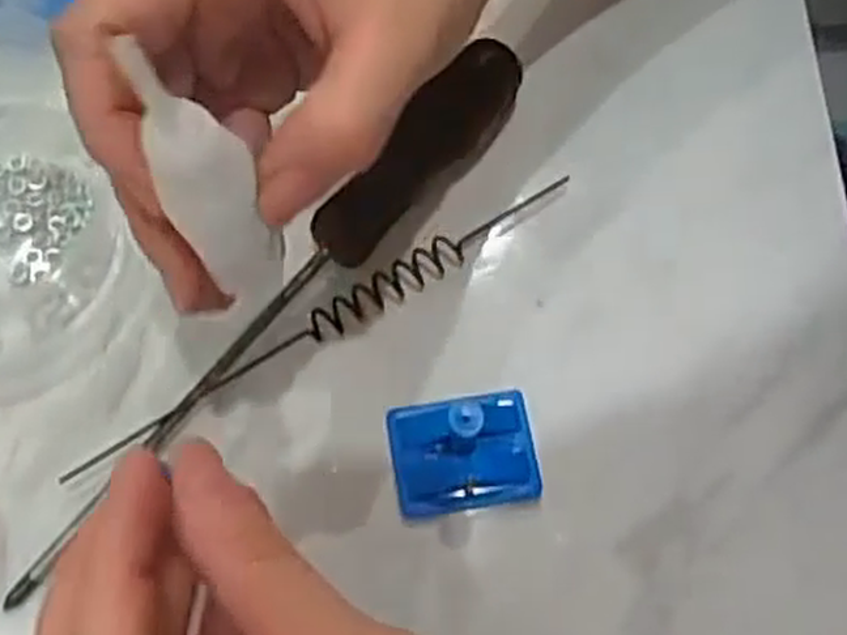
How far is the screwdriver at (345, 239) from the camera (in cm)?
32.6
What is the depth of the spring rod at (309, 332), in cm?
33.0
